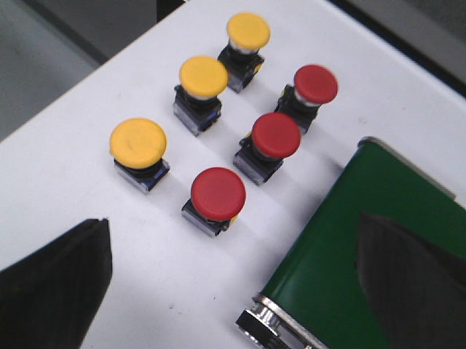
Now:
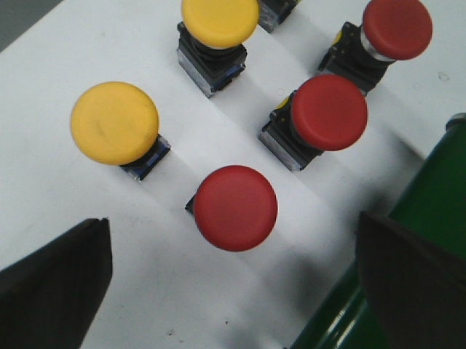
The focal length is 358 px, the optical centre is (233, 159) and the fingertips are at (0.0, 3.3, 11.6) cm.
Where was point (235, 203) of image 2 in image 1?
[218, 189]
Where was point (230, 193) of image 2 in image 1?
[214, 183]
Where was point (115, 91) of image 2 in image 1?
[139, 123]
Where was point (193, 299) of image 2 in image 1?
[188, 281]
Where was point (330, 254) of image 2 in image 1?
[288, 244]
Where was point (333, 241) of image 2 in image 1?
[291, 235]
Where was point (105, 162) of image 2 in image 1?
[132, 167]
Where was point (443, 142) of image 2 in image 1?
[355, 156]
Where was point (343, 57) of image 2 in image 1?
[286, 105]
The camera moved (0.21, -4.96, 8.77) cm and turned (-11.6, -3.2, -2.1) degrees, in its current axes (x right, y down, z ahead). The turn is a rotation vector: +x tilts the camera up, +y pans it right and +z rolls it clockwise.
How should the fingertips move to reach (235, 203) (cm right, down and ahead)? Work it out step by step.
Same point in image 1: (218, 189)
Lens distortion: small
Corrected for the turn = (218, 189) rotated by (11.6, 3.2, 2.1) degrees = (238, 116)
Parallax in y = 116 − 203 = -87 px
Pixels from centre = 116 − 159 = -43 px
Depth = (focal length × move down − pixels from centre × move ahead) ÷ parallax = (358 × (-4.96) − (-43) × 8.77) ÷ (-87) = (-1775.68 − (-377.11)) ÷ (-87) = -1398.57 ÷ (-87) = 16.1 cm
Right of the camera = (x − centre x) × depth ÷ focal length = (235 − 233) × 16.1 ÷ 358 = 0.1 cm
Down from the camera = (y − centre y) × depth ÷ focal length = (203 − 159) × 16.1 ÷ 358 = 2.0 cm
Offset = (right, down, depth) − fingertips = (0.1, 2.0, 16.1) − (0.0, 3.3, 11.6) = (0.1, -1.3, 4.5) cm
Between the fingers? no
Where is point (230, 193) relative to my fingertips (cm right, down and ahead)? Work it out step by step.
Same point in image 1: (214, 183)
Lens distortion: small
Corrected for the turn = (214, 183) rotated by (11.6, 3.2, 2.1) degrees = (234, 110)
Parallax in y = 110 − 193 = -83 px
Pixels from centre = 110 − 159 = -49 px
Depth = (focal length × move down − pixels from centre × move ahead) ÷ parallax = (358 × (-4.96) − (-49) × 8.77) ÷ (-83) = (-1775.68 − (-429.73)) ÷ (-83) = -1345.95 ÷ (-83) = 16.2 cm
Right of the camera = (x − centre x) × depth ÷ focal length = (230 − 233) × 16.2 ÷ 358 = -0.1 cm
Down from the camera = (y − centre y) × depth ÷ focal length = (193 − 159) × 16.2 ÷ 358 = 1.5 cm
Offset = (right, down, depth) − fingertips = (-0.1, 1.5, 16.2) − (0.0, 3.3, 11.6) = (-0.1, -1.8, 4.6) cm
Between the fingers? no
